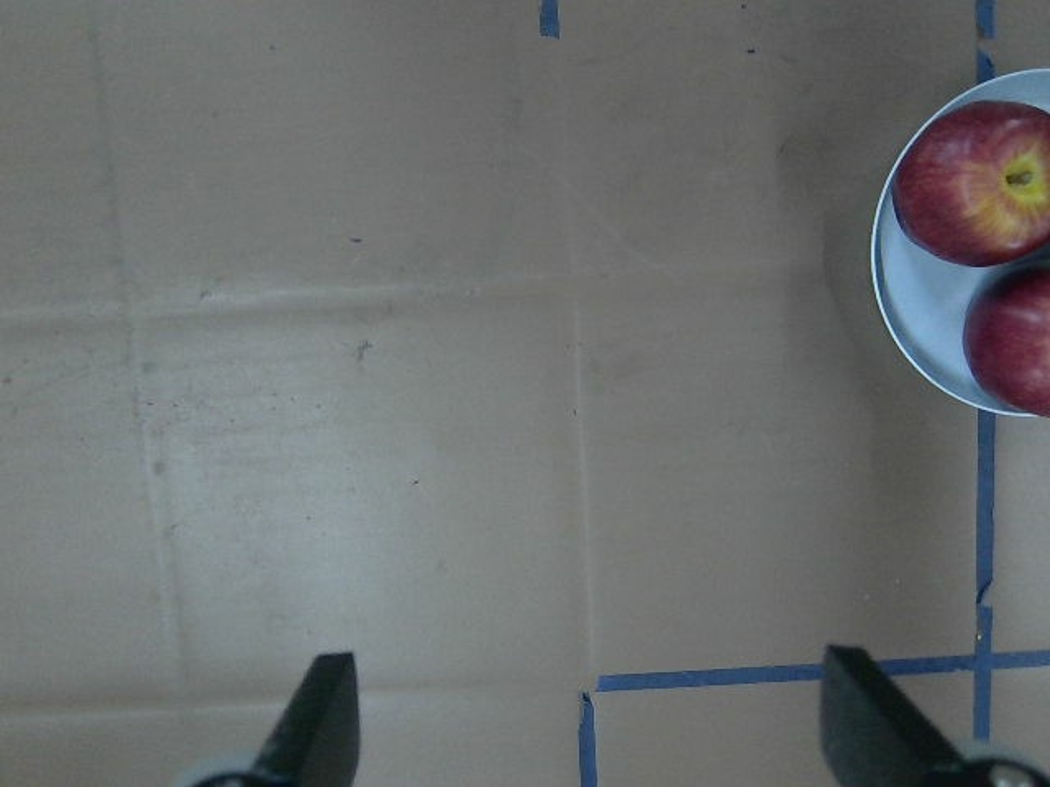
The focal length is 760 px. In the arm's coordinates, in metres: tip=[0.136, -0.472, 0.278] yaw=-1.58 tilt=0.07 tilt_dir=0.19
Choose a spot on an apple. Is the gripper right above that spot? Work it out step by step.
Apple: at (972, 181)
Where the gripper would land: (557, 470)
Gap right in the image ≈ 0.193 m
Gap up in the image ≈ 0.142 m
Image right, in the arm's axes = (cos(yaw), sin(yaw)) = (cos(-1.58), sin(-1.58)) = (-0.009, -1.000)
Image up, in the arm's axes = (-sin(yaw), cos(yaw)) = (1.000, -0.009)
Move = gap right × image right + gap up × image up = 0.193 × (-0.009, -1.000) + 0.142 × (1.000, -0.009) = (0.140, -0.194) m
Goal = tip + move = (0.136, -0.472) + (0.140, -0.194) = (0.276, -0.666) m
Distance to move = √(0.140² + (-0.194)²) = 0.239 m
Lined up (within 0.02 m)? 0.239 ≥ 0.02, so no
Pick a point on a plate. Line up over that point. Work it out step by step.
Plate: at (924, 294)
Where the gripper would land: (557, 470)
Gap right in the image ≈ 0.203 m
Gap up in the image ≈ 0.095 m
Image right, in the arm's axes = (cos(yaw), sin(yaw)) = (cos(-1.58), sin(-1.58)) = (-0.009, -1.000)
Image up, in the arm's axes = (-sin(yaw), cos(yaw)) = (1.000, -0.009)
Move = gap right × image right + gap up × image up = 0.203 × (-0.009, -1.000) + 0.095 × (1.000, -0.009) = (0.093, -0.204) m
Goal = tip + move = (0.136, -0.472) + (0.093, -0.204) = (0.229, -0.676) m
Distance to move = √(0.093² + (-0.204)²) = 0.224 m
Already lined up (within 0.02 m)? 0.224 ≥ 0.02, so no
